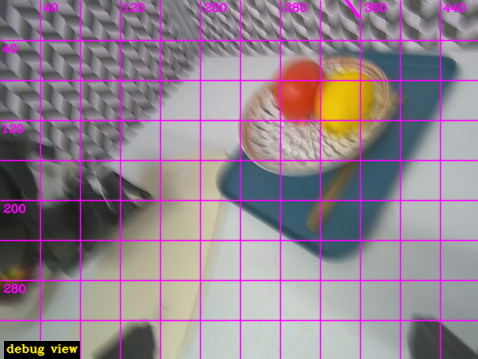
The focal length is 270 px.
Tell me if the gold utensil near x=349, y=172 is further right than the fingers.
Yes.
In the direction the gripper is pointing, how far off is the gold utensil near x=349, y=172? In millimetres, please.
209 mm.
